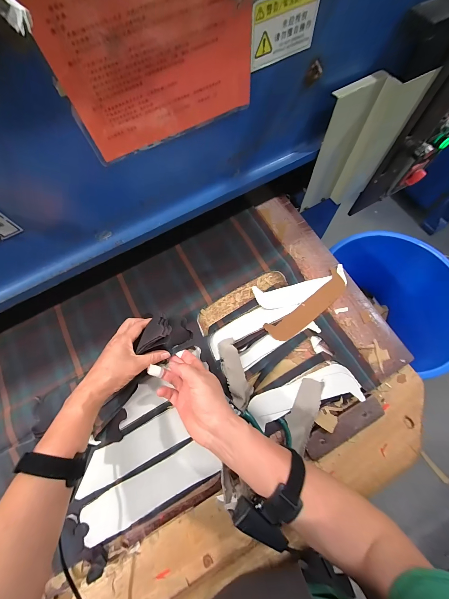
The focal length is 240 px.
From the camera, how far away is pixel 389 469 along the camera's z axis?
42.3 centimetres

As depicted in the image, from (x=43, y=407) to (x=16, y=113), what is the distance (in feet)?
1.427

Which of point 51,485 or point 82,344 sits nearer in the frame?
point 51,485

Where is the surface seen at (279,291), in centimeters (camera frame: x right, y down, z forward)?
(10.9, -1.7, 48.6)

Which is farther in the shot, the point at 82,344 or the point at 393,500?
the point at 393,500

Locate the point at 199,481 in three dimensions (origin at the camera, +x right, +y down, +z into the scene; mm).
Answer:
(-41, 296, 396)

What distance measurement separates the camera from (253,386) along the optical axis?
0.428 metres

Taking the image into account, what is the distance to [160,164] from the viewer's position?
353 mm

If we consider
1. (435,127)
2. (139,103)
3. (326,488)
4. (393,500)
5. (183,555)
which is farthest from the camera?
(393,500)

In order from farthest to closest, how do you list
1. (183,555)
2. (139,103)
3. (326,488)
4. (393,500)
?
1. (393,500)
2. (183,555)
3. (326,488)
4. (139,103)

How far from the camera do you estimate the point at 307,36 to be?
0.990ft

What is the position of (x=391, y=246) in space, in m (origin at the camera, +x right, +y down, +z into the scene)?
(0.740, -0.234, 1.080)

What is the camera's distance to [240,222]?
0.533 meters

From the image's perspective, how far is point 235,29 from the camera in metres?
0.261

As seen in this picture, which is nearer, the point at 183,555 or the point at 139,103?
the point at 139,103

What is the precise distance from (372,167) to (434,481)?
5.381ft

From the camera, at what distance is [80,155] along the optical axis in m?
0.294

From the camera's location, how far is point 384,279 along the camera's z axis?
1.199 meters

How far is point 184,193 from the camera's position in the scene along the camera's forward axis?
406 millimetres

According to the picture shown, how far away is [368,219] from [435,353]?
38.79 inches

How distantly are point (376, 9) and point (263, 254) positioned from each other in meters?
0.361

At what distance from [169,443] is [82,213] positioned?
0.397 metres

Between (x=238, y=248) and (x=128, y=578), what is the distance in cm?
59.4
